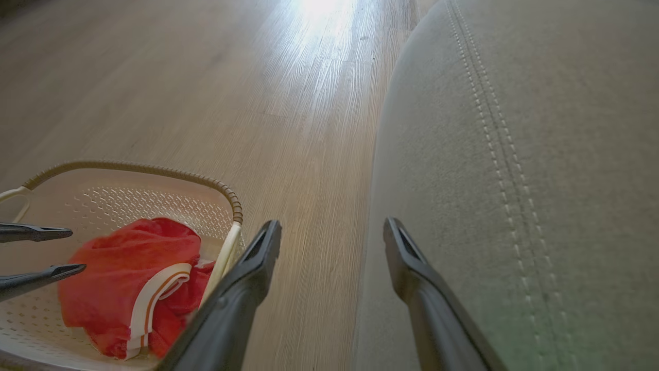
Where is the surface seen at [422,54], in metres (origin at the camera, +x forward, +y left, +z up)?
(0.259, -0.096, 0.134)

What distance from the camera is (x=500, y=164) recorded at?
0.127 meters

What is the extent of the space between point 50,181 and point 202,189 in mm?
192

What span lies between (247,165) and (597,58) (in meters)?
0.508

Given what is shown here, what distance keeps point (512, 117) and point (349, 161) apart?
42.1cm

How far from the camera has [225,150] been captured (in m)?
0.549

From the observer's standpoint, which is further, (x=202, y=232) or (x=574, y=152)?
(x=202, y=232)

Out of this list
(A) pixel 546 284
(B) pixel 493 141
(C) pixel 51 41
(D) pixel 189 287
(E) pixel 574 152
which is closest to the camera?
(A) pixel 546 284

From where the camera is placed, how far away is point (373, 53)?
81.5 centimetres

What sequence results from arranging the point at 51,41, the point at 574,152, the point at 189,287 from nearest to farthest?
the point at 574,152 < the point at 189,287 < the point at 51,41

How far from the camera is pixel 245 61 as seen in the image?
29.66 inches

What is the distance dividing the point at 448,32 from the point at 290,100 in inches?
18.98

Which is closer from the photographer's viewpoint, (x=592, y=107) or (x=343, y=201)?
(x=592, y=107)

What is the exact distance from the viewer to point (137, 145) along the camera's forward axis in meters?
0.546

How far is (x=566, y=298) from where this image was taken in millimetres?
84

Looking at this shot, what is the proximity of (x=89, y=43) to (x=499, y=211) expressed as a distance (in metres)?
1.173

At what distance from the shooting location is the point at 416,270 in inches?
3.14

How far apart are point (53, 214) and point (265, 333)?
1.063 ft

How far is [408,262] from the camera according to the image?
0.272 ft

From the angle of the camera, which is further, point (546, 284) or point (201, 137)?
point (201, 137)

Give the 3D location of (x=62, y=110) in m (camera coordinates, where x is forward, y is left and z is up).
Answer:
(0.602, 0.659, 0.189)

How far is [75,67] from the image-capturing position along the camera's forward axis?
708 millimetres

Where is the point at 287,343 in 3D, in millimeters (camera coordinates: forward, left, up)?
(355, 58, -219)
